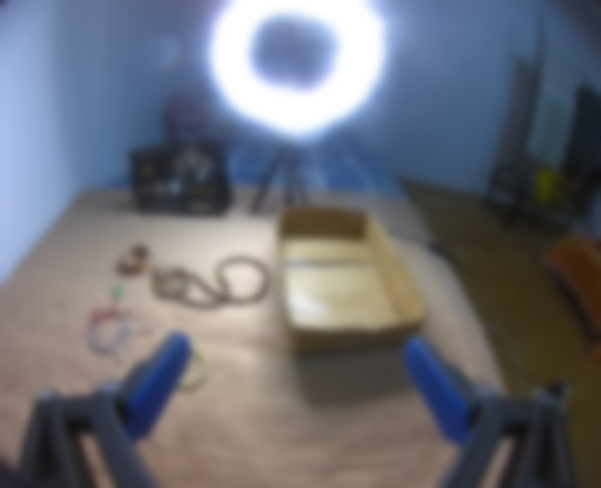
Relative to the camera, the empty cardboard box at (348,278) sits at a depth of 16.0 inches.
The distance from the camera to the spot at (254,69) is 14.8 inches.
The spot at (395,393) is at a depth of 10.1 inches.
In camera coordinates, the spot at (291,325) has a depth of 10.2 inches.
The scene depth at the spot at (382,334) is 10.6 inches.
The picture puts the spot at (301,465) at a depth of 7.3 inches.
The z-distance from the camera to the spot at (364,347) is 11.5 inches.
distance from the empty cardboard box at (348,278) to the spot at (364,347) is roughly 5.3 inches
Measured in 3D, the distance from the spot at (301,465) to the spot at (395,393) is 5.5 inches.
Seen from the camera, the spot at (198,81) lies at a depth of 38.8 inches.
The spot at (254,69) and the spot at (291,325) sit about 16.4 inches from each other.
